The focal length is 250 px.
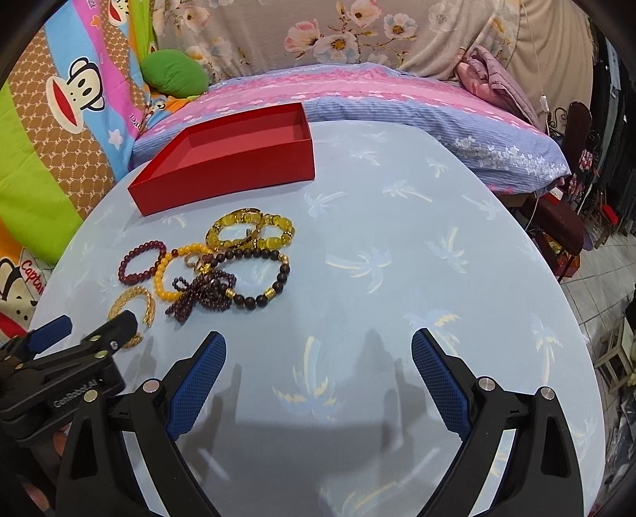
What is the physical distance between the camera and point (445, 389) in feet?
0.25

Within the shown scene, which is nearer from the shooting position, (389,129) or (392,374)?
(392,374)

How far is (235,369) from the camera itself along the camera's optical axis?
0.461 feet

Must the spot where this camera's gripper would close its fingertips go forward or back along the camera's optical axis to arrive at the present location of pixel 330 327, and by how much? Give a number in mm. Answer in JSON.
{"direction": "forward", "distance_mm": 26}

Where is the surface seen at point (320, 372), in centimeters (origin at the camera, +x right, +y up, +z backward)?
(0.1, -6.2, -13.7)

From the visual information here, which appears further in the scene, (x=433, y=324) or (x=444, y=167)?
(x=444, y=167)

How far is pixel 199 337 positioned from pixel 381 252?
0.15m

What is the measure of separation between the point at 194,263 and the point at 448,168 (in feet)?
1.08

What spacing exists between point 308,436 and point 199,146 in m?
0.51

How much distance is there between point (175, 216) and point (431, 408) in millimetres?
308

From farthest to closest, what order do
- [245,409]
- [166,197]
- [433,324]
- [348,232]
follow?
[166,197] → [348,232] → [433,324] → [245,409]

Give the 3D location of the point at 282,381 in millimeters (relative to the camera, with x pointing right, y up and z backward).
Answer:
(-22, -67, -135)

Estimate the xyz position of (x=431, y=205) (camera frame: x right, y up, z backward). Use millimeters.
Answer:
(116, 64, -231)

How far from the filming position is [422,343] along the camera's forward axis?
10.1 centimetres

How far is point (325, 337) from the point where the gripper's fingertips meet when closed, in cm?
2.4

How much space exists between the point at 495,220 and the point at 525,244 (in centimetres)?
4.4

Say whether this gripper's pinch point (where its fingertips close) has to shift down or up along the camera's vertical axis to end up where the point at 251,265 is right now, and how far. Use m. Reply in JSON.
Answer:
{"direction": "up", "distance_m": 0.038}

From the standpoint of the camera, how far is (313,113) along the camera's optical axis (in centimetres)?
44.6

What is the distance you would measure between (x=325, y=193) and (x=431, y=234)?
116 mm

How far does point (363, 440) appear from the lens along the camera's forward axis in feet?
0.36

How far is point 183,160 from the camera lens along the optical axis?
0.38m

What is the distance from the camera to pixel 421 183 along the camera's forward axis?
25.8 cm

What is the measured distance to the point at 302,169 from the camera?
25.9 cm

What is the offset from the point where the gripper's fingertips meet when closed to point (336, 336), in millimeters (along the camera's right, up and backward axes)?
(10, -7, -22)

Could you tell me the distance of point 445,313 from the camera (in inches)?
6.05

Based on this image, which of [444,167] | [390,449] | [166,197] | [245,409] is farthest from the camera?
[444,167]
